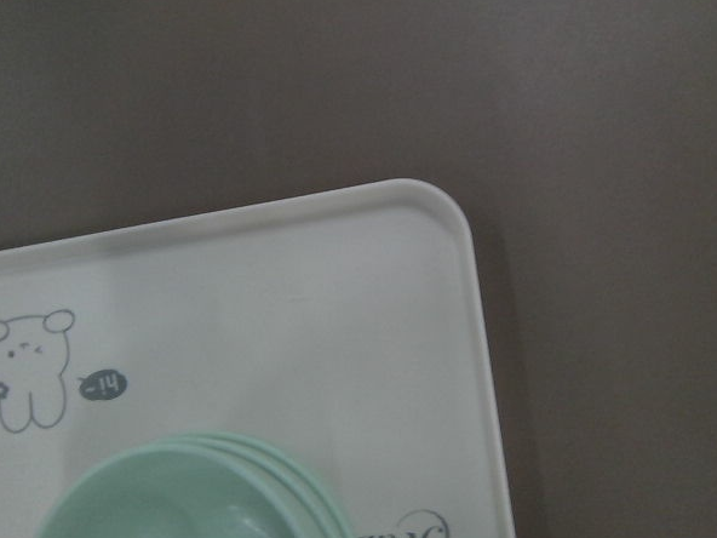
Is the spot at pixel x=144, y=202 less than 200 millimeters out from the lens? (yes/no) no
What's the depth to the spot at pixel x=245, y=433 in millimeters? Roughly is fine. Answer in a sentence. Relative to the camera, the spot at pixel x=245, y=433 sits at a depth of 285 millimeters.
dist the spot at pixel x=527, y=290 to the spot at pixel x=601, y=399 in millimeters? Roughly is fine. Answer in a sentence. The distance from the spot at pixel x=527, y=290 to the spot at pixel x=601, y=399 is 60 millimeters.
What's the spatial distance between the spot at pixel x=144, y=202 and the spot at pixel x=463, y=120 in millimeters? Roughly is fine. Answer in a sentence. A straight line from the spot at pixel x=144, y=202 to the spot at pixel x=463, y=120 would be 177 millimeters long.
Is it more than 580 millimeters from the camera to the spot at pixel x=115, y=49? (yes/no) no
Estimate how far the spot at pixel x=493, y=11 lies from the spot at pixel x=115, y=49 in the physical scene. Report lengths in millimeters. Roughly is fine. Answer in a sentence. The direct distance between the spot at pixel x=115, y=49 and the spot at pixel x=493, y=11 works out to 211 millimeters.
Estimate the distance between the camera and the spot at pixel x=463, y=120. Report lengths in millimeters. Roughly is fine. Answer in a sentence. The spot at pixel x=463, y=120 is at a depth of 282 millimeters.
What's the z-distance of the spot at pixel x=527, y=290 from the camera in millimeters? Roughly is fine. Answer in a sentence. The depth of the spot at pixel x=527, y=290 is 268 millimeters.
